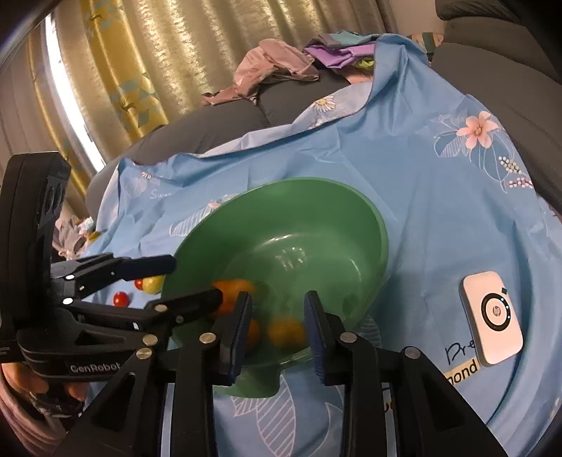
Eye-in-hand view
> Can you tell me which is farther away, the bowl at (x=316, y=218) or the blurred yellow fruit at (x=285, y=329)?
bowl
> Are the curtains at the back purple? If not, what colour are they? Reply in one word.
Gold
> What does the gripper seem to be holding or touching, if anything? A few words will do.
Apparently the green bowl's near edge
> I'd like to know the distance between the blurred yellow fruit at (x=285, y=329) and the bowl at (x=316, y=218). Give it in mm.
129
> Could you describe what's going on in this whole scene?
A black gripper reaches toward a tilted green bowl with some orange, rounded things in it, above a blue cloth printed with flowers. Small red and yellow round items lie to the left, and a pale rounded rectangle with a black ring sits on the right. Behind them is a dark grey sofa with clothes draped over it, in front of gold curtains.
